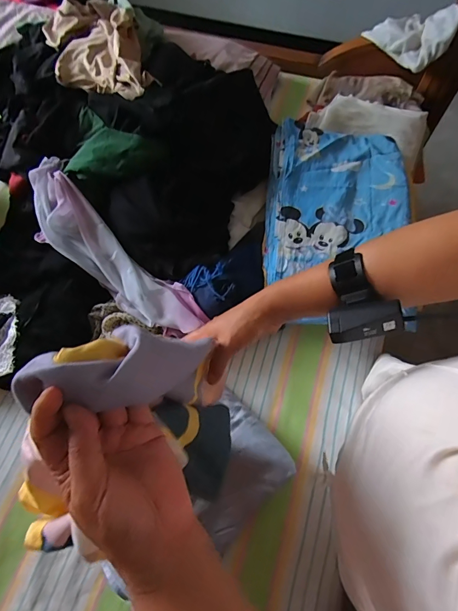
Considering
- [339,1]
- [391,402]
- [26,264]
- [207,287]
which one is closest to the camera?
[391,402]

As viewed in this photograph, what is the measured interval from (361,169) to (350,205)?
0.309ft

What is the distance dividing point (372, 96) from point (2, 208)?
3.326 feet

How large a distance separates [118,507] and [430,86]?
4.076 feet

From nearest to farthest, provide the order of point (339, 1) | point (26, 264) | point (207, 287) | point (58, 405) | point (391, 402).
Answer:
point (58, 405)
point (391, 402)
point (207, 287)
point (26, 264)
point (339, 1)

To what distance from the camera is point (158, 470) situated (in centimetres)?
26.2

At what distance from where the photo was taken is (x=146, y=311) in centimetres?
70.1

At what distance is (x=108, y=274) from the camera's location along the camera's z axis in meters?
0.730

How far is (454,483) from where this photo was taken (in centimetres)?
25.4

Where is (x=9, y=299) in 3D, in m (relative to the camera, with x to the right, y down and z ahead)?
(-0.448, -0.013, 0.728)

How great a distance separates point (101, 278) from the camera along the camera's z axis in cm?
73.4

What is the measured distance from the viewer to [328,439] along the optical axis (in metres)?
0.666

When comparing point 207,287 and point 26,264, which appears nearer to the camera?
point 207,287

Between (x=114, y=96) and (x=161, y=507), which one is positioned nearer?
(x=161, y=507)

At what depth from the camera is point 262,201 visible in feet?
2.658

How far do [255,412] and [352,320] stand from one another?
366 millimetres

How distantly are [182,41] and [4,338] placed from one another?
879mm

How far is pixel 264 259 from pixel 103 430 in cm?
54.0

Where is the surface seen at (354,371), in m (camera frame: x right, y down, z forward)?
(0.246, 0.129, 0.713)

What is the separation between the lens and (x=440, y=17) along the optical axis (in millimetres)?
862

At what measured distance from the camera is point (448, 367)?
0.339m

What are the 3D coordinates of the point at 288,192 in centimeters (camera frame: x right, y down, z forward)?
(12.6, -24.1, 76.3)

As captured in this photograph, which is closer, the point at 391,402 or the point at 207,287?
the point at 391,402
